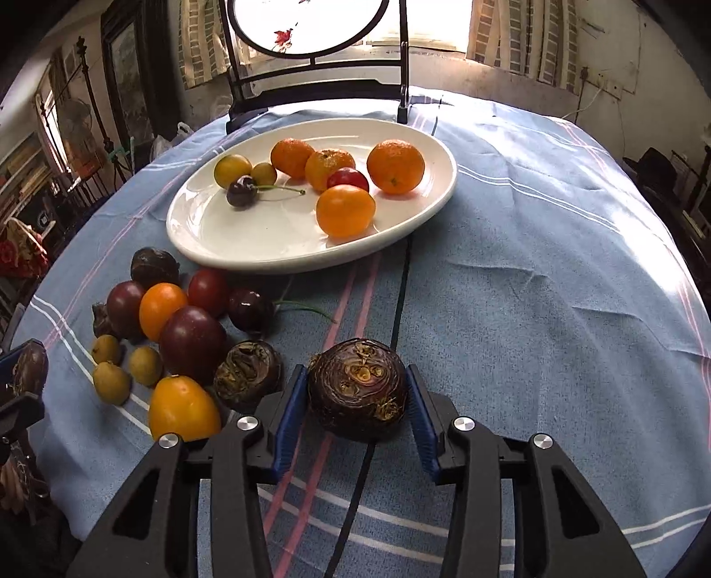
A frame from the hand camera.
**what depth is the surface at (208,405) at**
About 10.3 cm.

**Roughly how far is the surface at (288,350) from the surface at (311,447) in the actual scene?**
About 5.4 cm.

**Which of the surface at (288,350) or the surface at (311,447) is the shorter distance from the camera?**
The surface at (311,447).

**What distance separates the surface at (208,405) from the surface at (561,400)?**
About 17.3 cm.

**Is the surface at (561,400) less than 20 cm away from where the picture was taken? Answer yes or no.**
Yes.

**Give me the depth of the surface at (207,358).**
About 11.7 cm.

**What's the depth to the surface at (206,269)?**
About 14.9 cm.

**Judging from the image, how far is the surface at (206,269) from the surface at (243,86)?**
About 53.2 cm.

